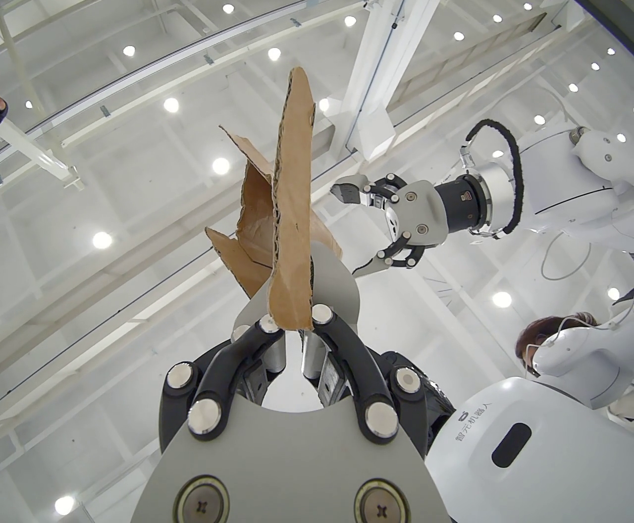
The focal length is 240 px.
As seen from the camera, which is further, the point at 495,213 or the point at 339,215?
the point at 339,215

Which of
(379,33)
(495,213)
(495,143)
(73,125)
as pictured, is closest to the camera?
(495,213)

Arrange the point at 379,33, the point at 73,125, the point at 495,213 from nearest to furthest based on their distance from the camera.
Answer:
the point at 495,213 → the point at 379,33 → the point at 73,125

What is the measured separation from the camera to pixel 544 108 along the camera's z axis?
3929 mm

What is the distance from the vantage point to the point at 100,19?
12.080ft

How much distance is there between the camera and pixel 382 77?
257.8 centimetres

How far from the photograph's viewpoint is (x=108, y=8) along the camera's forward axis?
3.628 m

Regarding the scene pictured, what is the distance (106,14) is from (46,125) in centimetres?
259.2

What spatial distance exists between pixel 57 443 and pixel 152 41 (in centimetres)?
700.5

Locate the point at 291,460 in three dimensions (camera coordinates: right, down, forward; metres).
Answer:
(-0.002, 0.047, 0.052)

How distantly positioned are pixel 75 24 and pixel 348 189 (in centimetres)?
639.2

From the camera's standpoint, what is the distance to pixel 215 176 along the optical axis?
3.782 metres

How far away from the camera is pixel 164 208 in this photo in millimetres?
3672

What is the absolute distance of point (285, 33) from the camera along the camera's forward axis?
3540 mm

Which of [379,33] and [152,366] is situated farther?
[152,366]

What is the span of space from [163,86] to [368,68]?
2867mm

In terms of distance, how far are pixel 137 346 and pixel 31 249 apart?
2.229 metres

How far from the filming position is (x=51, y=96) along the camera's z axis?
3.648 meters

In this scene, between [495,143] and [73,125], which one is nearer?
[73,125]

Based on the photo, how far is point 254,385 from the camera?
0.274 ft

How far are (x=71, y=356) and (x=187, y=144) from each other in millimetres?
3617

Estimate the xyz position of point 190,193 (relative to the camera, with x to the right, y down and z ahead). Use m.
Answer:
(-1.730, -0.948, 3.723)

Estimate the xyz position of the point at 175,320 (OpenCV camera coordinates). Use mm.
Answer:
(-2010, 1062, 3810)
